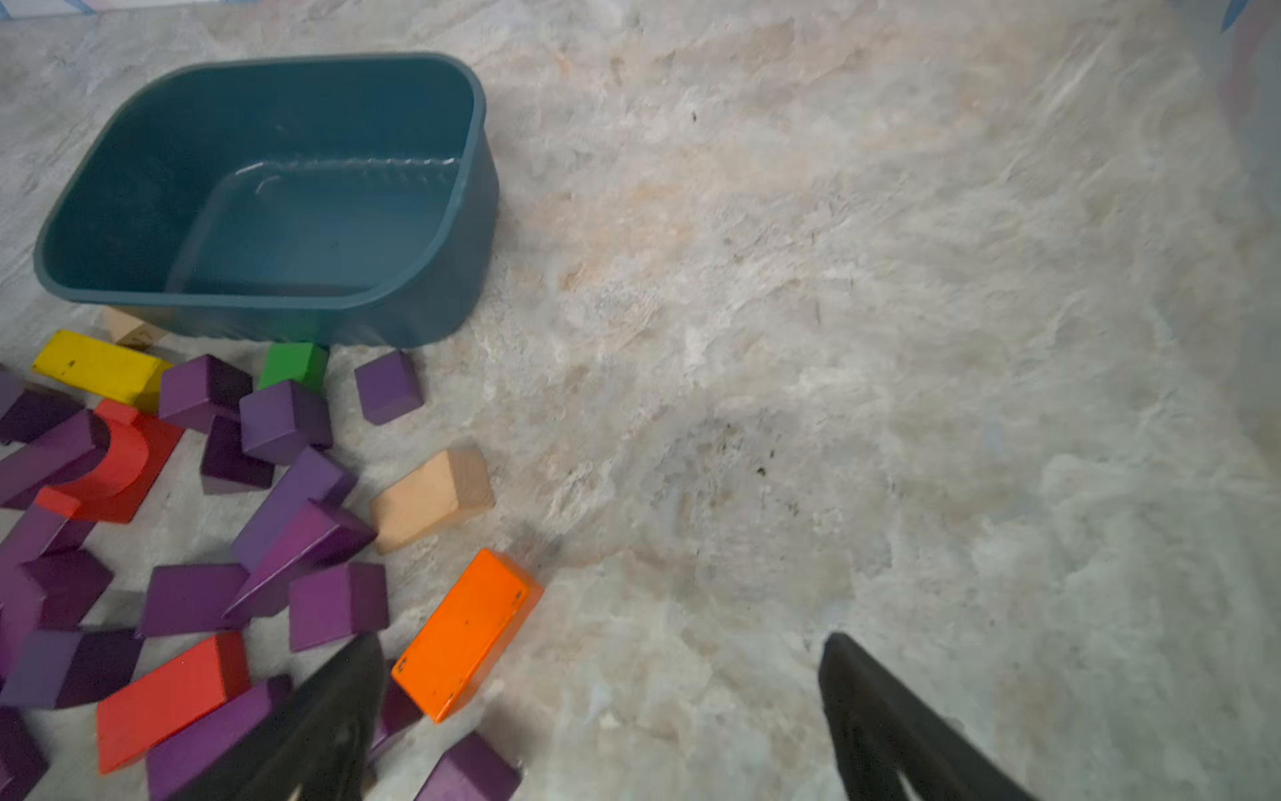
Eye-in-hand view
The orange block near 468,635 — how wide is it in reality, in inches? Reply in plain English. The real-world width of the orange block near 468,635 is close to 1.4 inches.
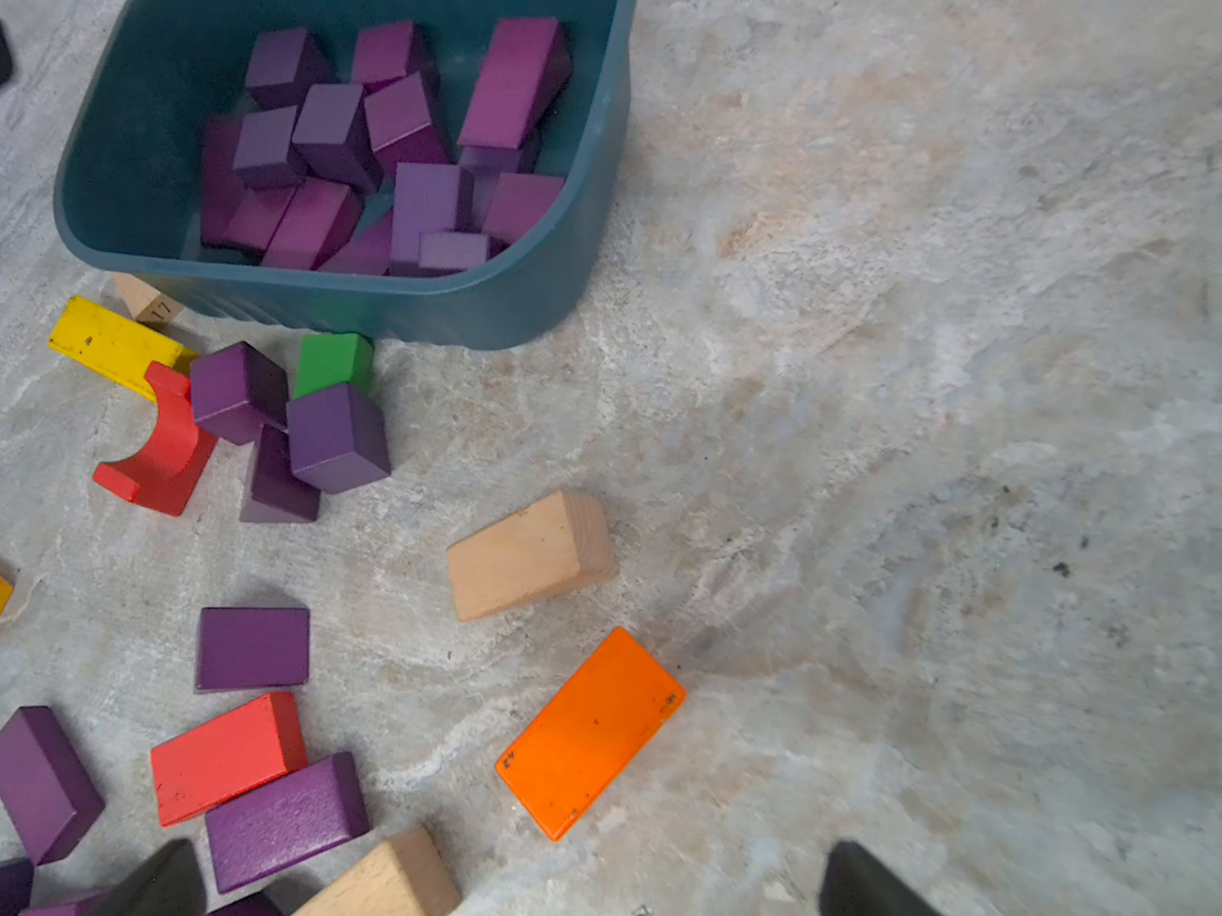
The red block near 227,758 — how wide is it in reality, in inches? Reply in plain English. The real-world width of the red block near 227,758 is close to 1.2 inches.
